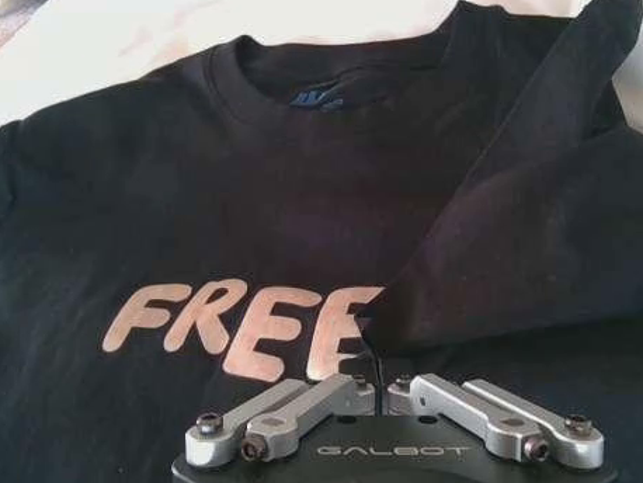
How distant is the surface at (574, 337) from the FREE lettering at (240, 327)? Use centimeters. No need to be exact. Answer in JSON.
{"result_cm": 15}
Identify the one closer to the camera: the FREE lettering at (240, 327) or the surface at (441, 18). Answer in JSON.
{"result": "FREE lettering at (240, 327)"}
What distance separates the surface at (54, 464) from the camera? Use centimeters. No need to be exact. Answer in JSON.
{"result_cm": 25}
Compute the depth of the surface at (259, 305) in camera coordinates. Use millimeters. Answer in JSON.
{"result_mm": 274}
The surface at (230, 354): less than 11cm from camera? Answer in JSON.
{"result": false}
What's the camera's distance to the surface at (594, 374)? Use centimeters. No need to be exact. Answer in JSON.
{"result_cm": 17}
